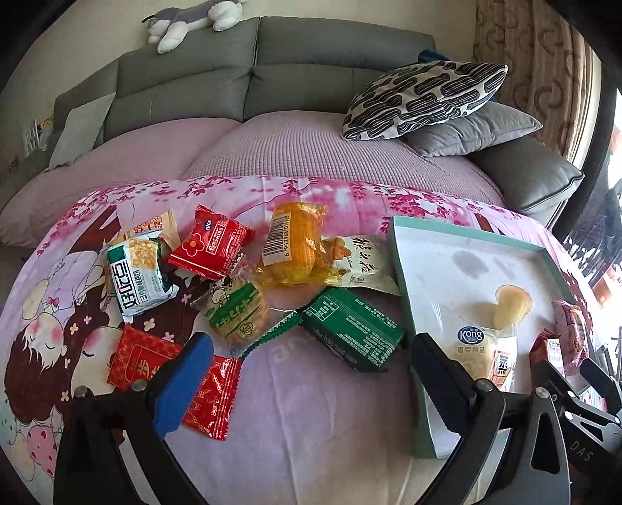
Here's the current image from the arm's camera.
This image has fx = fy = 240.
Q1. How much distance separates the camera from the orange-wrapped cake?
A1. approx. 18.9 centimetres

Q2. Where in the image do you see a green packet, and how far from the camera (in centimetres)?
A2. 352,334, 15.6 centimetres

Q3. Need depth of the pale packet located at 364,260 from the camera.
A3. approx. 21.5 centimetres

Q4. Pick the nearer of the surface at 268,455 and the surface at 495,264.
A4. the surface at 268,455

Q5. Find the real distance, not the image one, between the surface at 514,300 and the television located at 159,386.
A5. No television in view, so I can't say.

